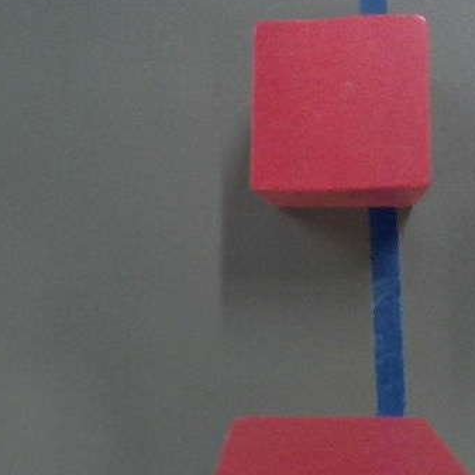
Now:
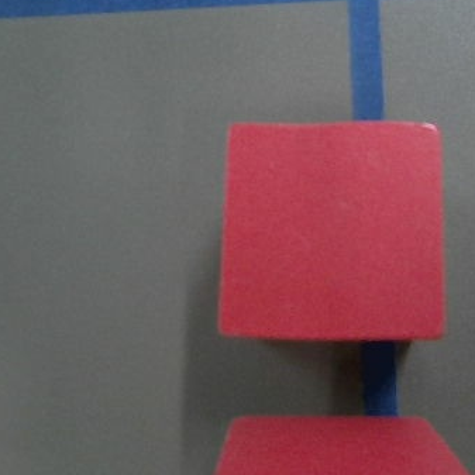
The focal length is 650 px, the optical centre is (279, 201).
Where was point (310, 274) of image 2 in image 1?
[322, 139]
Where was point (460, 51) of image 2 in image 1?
out of view
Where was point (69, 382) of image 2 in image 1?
[128, 251]
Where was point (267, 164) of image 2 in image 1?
[286, 53]
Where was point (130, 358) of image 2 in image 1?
[177, 230]
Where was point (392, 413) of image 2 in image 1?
[395, 268]
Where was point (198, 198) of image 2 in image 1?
[229, 96]
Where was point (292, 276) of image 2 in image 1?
[308, 142]
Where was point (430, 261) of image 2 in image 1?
[419, 126]
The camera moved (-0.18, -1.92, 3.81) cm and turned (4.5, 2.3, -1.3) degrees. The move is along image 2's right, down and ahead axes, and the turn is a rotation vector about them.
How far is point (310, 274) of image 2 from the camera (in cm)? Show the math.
Match in image 1: (322, 139)
Lens distortion: small
Corrected for the turn = (322, 139) rotated by (-4.5, -2.3, 1.3) degrees = (297, 191)
Parallax in y = 191 - 274 = -83 px
Pixels from centre = 191 - 201 = -10 px
Depth = (focal length * move down - pixels from centre * move ahead) / parallax = (650 * (-1.92) - (-10) * 3.81) / (-83) = (-1248 - (-38.1)) / (-83) = -1209.9 / (-83) = 14.6 cm
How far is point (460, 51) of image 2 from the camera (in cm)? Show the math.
Match in image 1: out of view, so can't triangulate
Estimated depth ~ 20.6 cm
